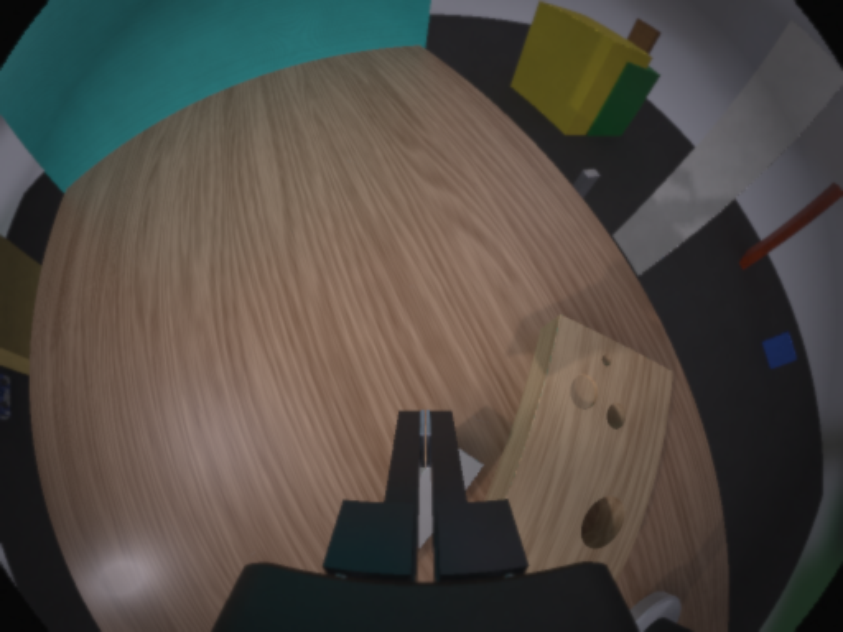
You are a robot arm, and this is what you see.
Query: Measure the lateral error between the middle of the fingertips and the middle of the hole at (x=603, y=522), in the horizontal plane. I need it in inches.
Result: 6
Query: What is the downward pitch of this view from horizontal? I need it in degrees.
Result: 69
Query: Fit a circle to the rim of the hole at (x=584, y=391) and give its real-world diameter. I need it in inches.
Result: 1
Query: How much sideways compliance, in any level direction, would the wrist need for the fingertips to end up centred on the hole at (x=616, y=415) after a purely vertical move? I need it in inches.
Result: 5
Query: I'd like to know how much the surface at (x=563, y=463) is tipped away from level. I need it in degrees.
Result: 0
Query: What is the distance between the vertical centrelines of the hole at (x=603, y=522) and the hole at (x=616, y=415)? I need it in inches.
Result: 3
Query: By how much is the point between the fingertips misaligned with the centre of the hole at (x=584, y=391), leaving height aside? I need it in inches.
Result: 4
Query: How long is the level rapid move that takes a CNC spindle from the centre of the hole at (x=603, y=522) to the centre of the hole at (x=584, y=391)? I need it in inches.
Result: 4
